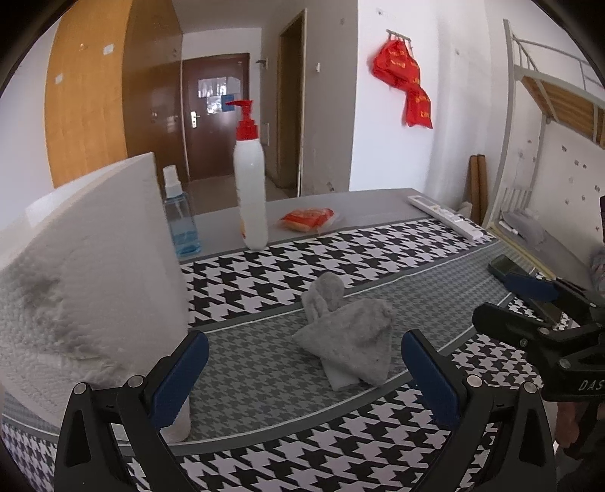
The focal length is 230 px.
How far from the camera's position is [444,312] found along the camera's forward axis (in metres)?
0.224

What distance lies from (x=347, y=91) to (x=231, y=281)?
1.369 metres

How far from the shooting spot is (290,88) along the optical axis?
2.053m

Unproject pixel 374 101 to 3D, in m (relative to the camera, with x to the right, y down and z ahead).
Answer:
(0.410, -0.946, 1.085)

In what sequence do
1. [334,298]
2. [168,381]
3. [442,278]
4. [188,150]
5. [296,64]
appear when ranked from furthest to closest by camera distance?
[188,150] > [296,64] > [442,278] > [334,298] > [168,381]

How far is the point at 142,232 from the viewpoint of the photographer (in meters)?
0.121

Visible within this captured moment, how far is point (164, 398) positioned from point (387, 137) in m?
1.567

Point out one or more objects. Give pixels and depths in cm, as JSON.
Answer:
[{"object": "cloth", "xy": [349, 332], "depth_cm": 18.4}, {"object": "tablecloth", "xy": [264, 363], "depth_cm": 18.1}]

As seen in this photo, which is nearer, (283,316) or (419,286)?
(283,316)

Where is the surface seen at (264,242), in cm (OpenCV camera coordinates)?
(-5.4, -2.8, 31.5)

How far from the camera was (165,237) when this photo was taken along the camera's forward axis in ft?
0.559

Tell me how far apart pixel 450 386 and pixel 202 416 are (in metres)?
0.165

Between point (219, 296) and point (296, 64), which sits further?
point (296, 64)

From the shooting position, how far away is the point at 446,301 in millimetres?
237

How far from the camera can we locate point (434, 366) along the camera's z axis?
0.250 feet

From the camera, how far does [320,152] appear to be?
5.267ft

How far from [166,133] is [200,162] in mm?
959

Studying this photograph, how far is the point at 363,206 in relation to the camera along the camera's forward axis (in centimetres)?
45.3
